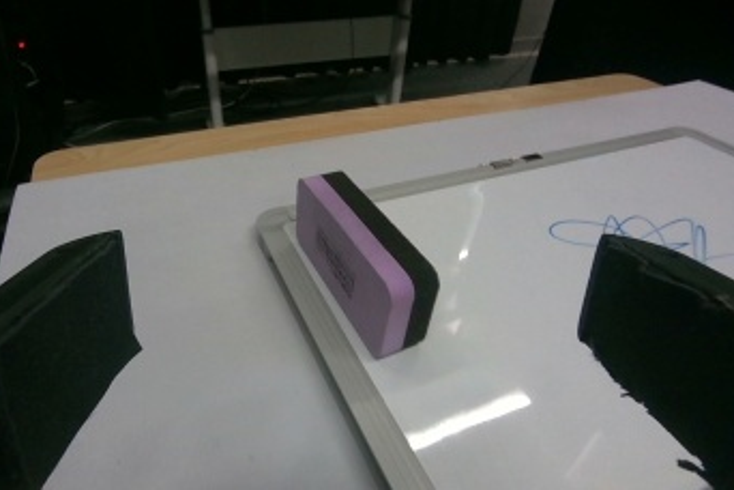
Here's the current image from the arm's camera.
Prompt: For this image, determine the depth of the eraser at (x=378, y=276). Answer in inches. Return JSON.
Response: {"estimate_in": 8.5}

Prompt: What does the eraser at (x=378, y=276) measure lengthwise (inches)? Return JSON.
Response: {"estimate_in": 4.3}

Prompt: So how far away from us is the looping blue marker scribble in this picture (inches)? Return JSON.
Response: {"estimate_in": 12.8}

